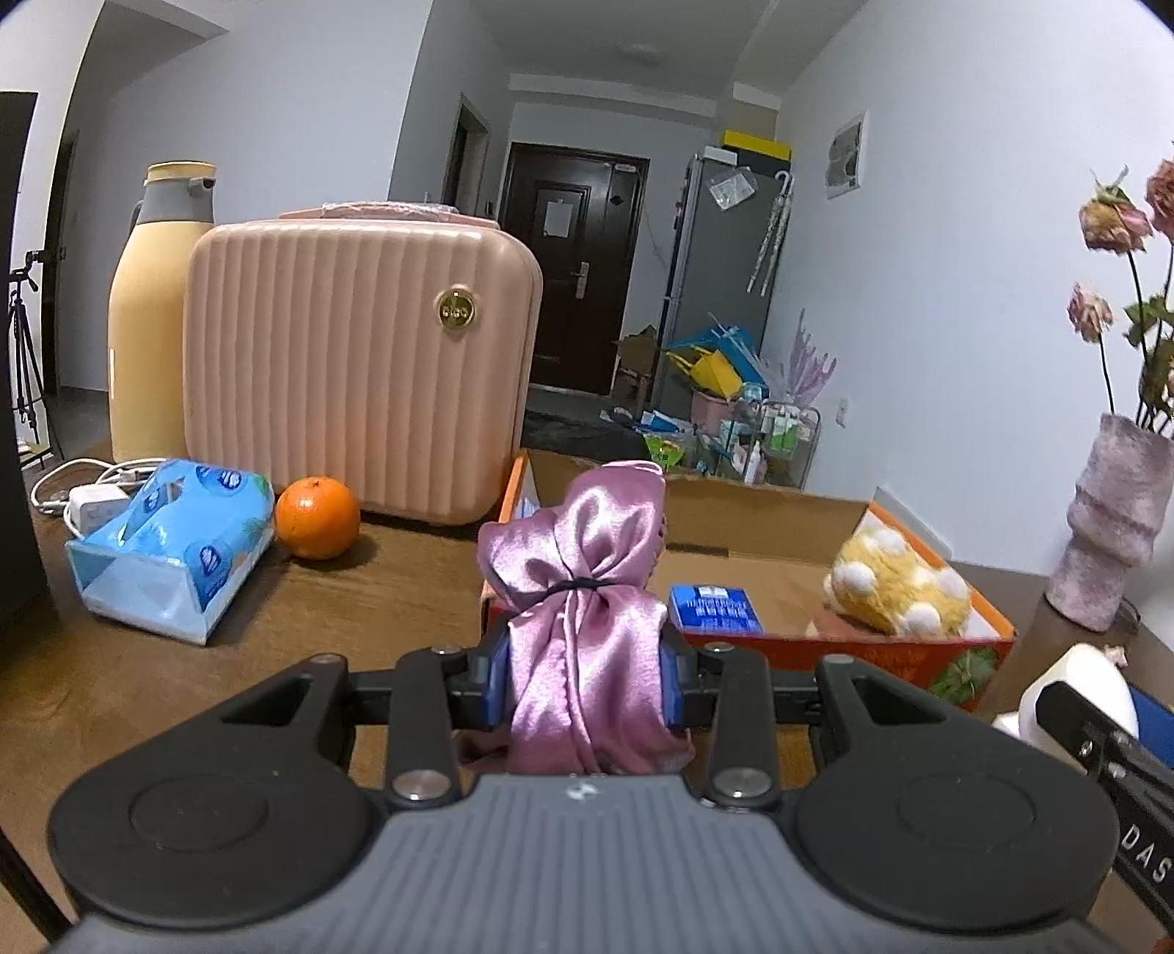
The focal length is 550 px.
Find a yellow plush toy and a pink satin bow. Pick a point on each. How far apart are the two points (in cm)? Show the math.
Yellow plush toy: pixel (878, 581), depth ≈ 29.8 cm
Pink satin bow: pixel (585, 650), depth ≈ 12.0 cm
Gap across the image ≈ 18.1 cm
Depth gap = 29.8 - 12.0 = 17.8 cm
Total distance = sqrt(gap across the image^2 + depth gap^2) = sqrt(18.1^2 + 17.8^2) = 25.4 cm
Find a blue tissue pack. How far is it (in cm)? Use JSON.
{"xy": [169, 564], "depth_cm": 22.3}
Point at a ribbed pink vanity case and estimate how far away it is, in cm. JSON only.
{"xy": [360, 343], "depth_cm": 36.1}
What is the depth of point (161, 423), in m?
0.406
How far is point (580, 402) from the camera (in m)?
4.373
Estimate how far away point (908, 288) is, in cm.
131.2
